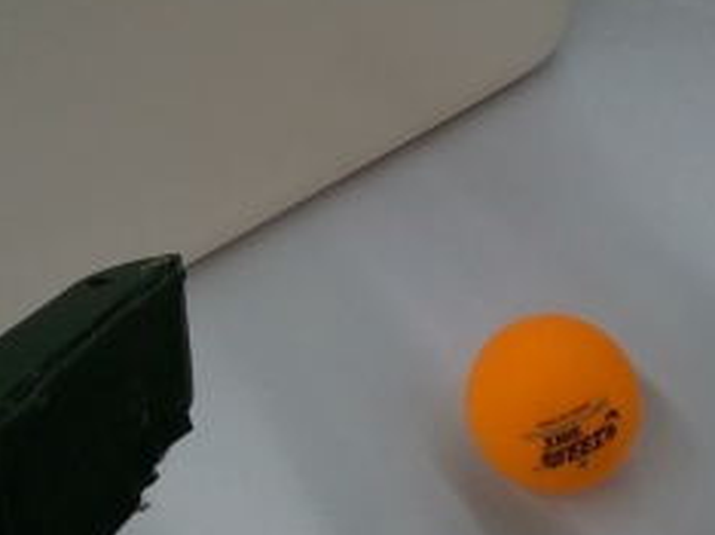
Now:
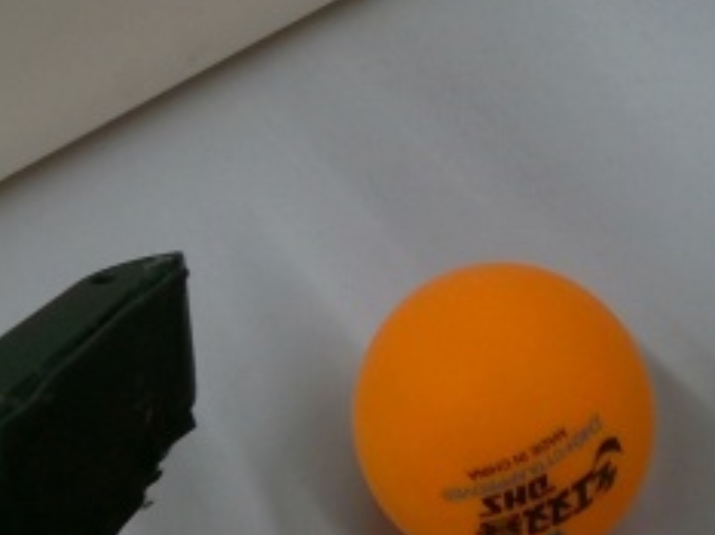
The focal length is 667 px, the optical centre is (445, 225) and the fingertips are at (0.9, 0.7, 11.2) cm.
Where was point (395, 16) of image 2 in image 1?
[472, 141]
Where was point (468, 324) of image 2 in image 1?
[535, 345]
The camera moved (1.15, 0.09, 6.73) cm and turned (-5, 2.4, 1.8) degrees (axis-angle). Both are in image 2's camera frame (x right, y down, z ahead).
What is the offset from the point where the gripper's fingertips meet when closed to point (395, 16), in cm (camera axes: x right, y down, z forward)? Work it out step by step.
Same point in image 1: (472, 141)
Lens distortion: small
Corrected for the turn = (472, 141) rotated by (5, -2.4, -1.8) degrees = (441, 81)
Parallax in y = 81 − 16 = 65 px
Pixels from centre = 81 − 225 = -144 px
Depth = (focal length × move down − pixels from centre × move ahead) / parallax = (667 × 0.09 − (-144) × 6.73) / 65 = (60.03 − (-969.12)) / 65 = 1029.15 / 65 = 15.8 cm
Right of the camera = (x − centre x) × depth / focal length = (395 − 445) × 15.8 / 667 = -1.2 cm
Down from the camera = (y − centre y) × depth / focal length = (16 − 225) × 15.8 / 667 = -5.0 cm
From the fingertips = (right, down, depth) − fingertips = (-1.2, -5.0, 15.8) − (0.9, 0.7, 11.2) = (-2.1, -5.7, 4.6) cm
Is that point where the fingertips would close? no
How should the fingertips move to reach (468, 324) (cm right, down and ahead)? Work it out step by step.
Same point in image 1: (535, 345)
Lens distortion: small
Corrected for the turn = (535, 345) rotated by (5, -2.4, -1.8) degrees = (509, 283)
Parallax in x = 509 − 468 = 41 px
Pixels from centre = 509 − 445 = 64 px
Depth = (focal length × move right − pixels from centre × move ahead) / parallax = (667 × 1.15 − 64 × 6.73) / 41 = (767.05 − 430.72) / 41 = 336.33 / 41 = 8.2 cm
Right of the camera = (x − centre x) × depth / focal length = (468 − 445) × 8.2 / 667 = 0.3 cm
Down from the camera = (y − centre y) × depth / focal length = (324 − 225) × 8.2 / 667 = 1.2 cm
From the fingertips = (right, down, depth) − fingertips = (0.3, 1.2, 8.2) − (0.9, 0.7, 11.2) = (-0.6, 0.5, -3.0) cm
Is that point where the fingertips would close? maybe
